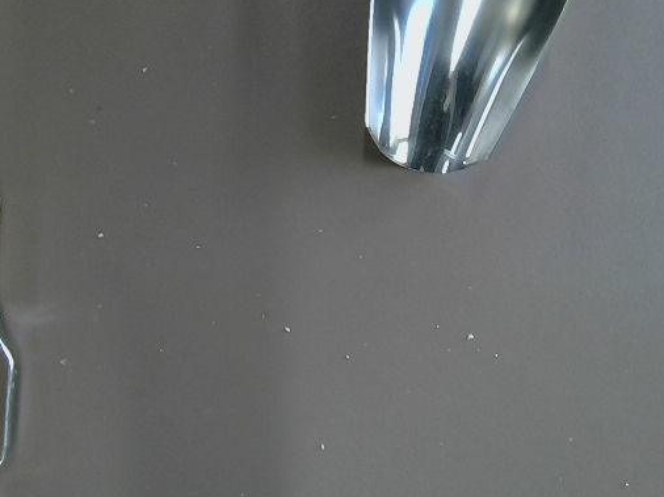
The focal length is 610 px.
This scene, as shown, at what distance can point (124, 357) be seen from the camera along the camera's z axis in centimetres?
34.2

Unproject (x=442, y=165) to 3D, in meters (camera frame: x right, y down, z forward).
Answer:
(0.059, -0.044, 0.324)

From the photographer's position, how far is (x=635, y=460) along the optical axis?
13.17 inches

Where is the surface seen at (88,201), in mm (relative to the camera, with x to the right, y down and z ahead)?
(-137, -27, 344)

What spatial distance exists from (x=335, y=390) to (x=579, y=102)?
21.0cm

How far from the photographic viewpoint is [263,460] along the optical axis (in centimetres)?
33.9

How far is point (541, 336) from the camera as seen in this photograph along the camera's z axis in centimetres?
33.7

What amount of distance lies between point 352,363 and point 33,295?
18.4cm

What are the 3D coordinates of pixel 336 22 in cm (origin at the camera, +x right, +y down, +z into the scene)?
(0.3, -12.6, 34.2)

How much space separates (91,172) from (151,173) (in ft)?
0.11

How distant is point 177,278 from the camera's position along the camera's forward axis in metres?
0.34

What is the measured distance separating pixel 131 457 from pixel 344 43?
0.26 metres

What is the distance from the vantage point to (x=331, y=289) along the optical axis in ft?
1.11

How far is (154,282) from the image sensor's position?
1.122ft

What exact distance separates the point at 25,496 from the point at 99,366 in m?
0.09

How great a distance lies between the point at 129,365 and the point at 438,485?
0.614 ft

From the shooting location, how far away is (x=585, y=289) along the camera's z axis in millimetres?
336

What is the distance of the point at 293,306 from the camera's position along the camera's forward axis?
34.0 cm
